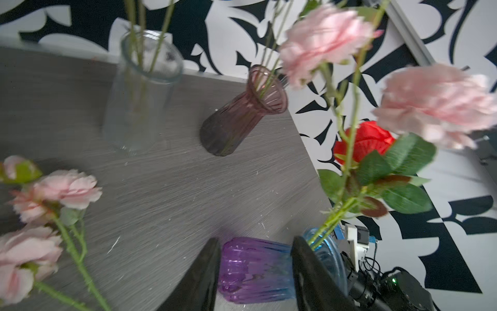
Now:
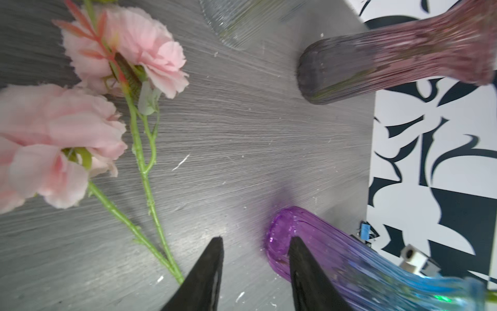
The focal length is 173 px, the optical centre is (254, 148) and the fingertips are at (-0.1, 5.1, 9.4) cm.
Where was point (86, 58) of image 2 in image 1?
[26, 211]
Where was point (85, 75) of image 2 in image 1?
[29, 219]
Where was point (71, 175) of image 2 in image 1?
[21, 279]
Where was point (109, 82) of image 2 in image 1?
[47, 216]
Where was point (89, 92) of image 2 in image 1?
[31, 227]
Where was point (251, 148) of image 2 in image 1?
[176, 210]
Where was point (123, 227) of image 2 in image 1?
out of view
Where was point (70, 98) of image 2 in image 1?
[18, 235]
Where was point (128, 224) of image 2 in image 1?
[76, 306]
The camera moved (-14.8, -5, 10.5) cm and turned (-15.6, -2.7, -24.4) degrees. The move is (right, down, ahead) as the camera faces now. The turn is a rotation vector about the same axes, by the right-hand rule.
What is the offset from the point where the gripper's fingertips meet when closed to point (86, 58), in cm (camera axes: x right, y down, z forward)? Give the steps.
Same point in image 1: (26, 211)
Lens distortion: small
Without the rotation = (26, 211) rotated by (15.6, 2.7, 24.4) degrees = (48, 69)
Parallax in x = 48 - 86 = -38 px
Pixels from centre = 48 - 254 = -206 px
Depth = (focal length * move right - pixels from centre * move ahead) / parallax = (173 * (-14.8) - (-206) * 10.5) / (-38) = (-2560.4 - (-2163)) / (-38) = -397.4 / (-38) = 10.5 cm
Right of the camera: about -10.2 cm
Down from the camera: about -5.1 cm
From the fingertips = (right, down, depth) - fingertips = (-10.2, -5.1, 10.5) - (-0.1, 5.1, 9.4) = (-10.1, -10.2, 1.1) cm
Between the fingers? no
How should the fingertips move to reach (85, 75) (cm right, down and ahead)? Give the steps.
Same point in image 1: (29, 219)
Lens distortion: small
Without the rotation = (29, 219) rotated by (15.6, 2.7, 24.4) degrees = (50, 78)
Parallax in x = 50 - 85 = -35 px
Pixels from centre = 50 - 254 = -204 px
Depth = (focal length * move right - pixels from centre * move ahead) / parallax = (173 * (-14.8) - (-204) * 10.5) / (-35) = (-2560.4 - (-2142)) / (-35) = -418.4 / (-35) = 12.0 cm
Right of the camera: about -11.8 cm
Down from the camera: about -4.7 cm
From the fingertips = (right, down, depth) - fingertips = (-11.8, -4.7, 12.0) - (-0.1, 5.1, 9.4) = (-11.7, -9.8, 2.6) cm
Between the fingers? no
